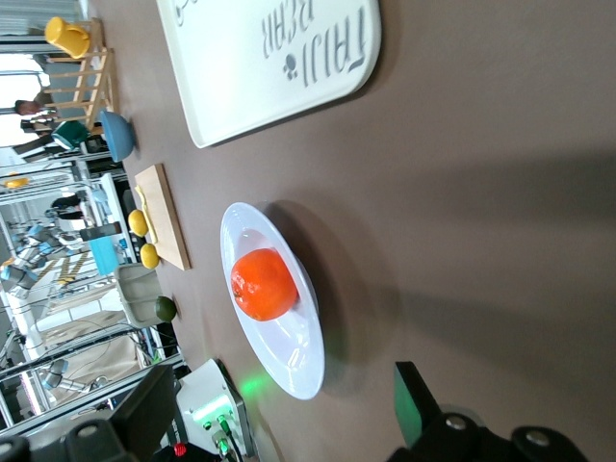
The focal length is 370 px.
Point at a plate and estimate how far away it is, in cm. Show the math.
Position in the image: (294, 361)
Endpoints: (235, 203), (314, 397)
Span in pixels = √((314 - 235)² + (397 - 203)²) = 209 px
Real span ≈ 21.2 cm
Distance = focal length × real span / span in pixels = 370 × 21.2 / 209 = 37.5 cm
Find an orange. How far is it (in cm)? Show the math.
Position in the image: (262, 285)
Endpoints: (246, 254), (278, 317)
Span in pixels = √((278 - 246)² + (317 - 254)²) = 71 px
Real span ≈ 7.1 cm
Distance = focal length × real span / span in pixels = 370 × 7.1 / 71 = 37.0 cm
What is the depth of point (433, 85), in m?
0.20
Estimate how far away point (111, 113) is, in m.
0.96
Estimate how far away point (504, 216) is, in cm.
18.5
